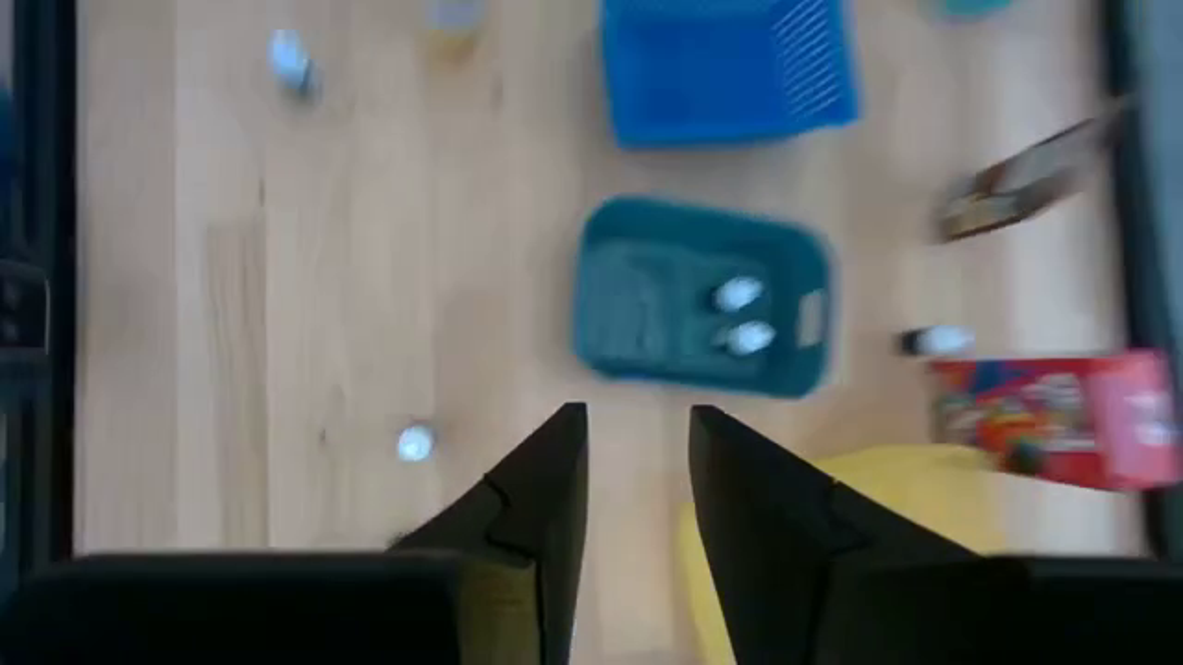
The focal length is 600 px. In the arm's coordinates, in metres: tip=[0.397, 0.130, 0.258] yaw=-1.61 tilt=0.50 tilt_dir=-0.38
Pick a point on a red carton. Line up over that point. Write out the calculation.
Red carton: at (1069, 416)
Going straight down, the gripper lands at: (527, 405)
Offset right in the picture ≈ 0.291 m
Offset up in the picture ≈ -0.005 m
Picture right, in the arm's axes = (cos(yaw), sin(yaw)) = (cos(-1.61), sin(-1.61)) = (-0.039, -0.999)
Picture up, in the arm's axes = (-sin(yaw), cos(yaw)) = (0.999, -0.039)
Move = offset right × picture right + offset up × picture up = 0.291 × (-0.039, -0.999) + (-0.005) × (0.999, -0.039) = (-0.016, -0.291) m
Goal = tip + move = (0.397, 0.130) + (-0.016, -0.291) = (0.381, -0.161) m
Distance to move = √((-0.016)² + (-0.291)²) = 0.291 m
Lined up before the move (within 0.02 m)? 0.291 ≥ 0.02, so no
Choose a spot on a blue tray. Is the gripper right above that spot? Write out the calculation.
Blue tray: at (662, 250)
Going straight down, the gripper lands at: (527, 405)
Offset right in the picture ≈ 0.086 m
Offset up in the picture ≈ 0.101 m
Picture right, in the arm's axes = (cos(yaw), sin(yaw)) = (cos(-1.61), sin(-1.61)) = (-0.039, -0.999)
Picture up, in the arm's axes = (-sin(yaw), cos(yaw)) = (0.999, -0.039)
Move = offset right × picture right + offset up × picture up = 0.086 × (-0.039, -0.999) + 0.101 × (0.999, -0.039) = (0.098, -0.090) m
Goal = tip + move = (0.397, 0.130) + (0.098, -0.090) = (0.495, 0.040) m
Distance to move = √(0.098² + (-0.090)²) = 0.133 m
Lined up (within 0.02 m)? 0.133 ≥ 0.02, so no
